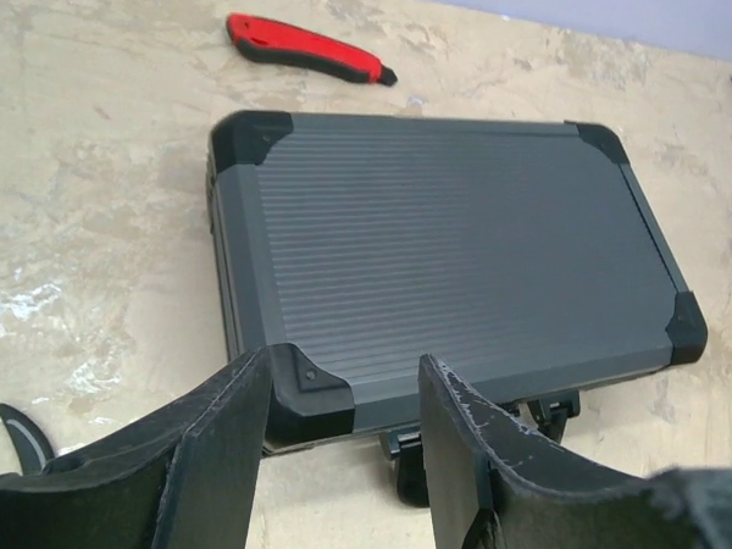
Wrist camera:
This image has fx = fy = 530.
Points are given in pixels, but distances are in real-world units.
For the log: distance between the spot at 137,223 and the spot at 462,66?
roughly 36.7 cm
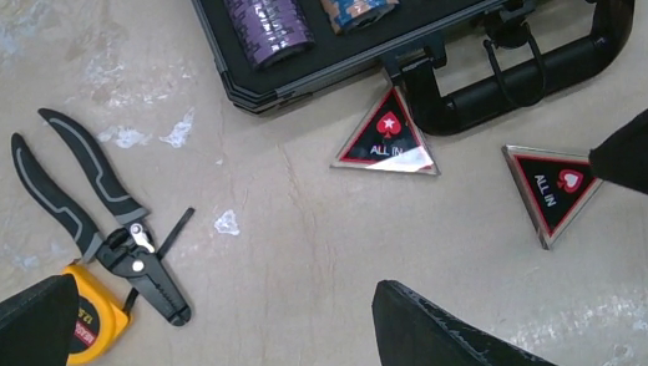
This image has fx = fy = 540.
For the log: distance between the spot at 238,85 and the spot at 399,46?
roughly 9.3 cm
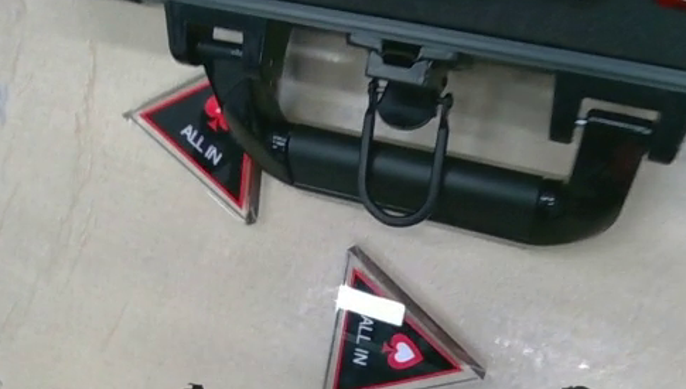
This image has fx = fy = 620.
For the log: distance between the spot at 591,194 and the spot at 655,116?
roughly 2.9 cm
